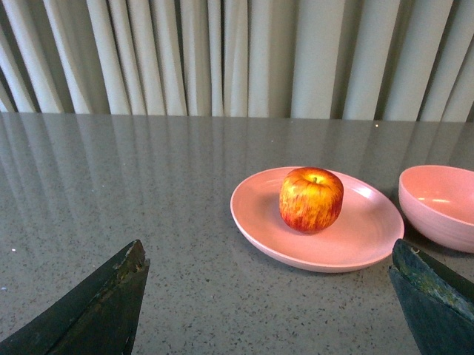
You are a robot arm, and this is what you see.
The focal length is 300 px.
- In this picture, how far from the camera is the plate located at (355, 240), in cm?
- 32.6 centimeters
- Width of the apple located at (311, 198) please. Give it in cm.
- 6.7 centimeters
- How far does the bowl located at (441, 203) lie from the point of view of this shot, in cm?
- 38.3 centimeters
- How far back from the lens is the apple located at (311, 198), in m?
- 0.300 meters
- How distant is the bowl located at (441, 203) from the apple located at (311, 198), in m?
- 0.209 meters
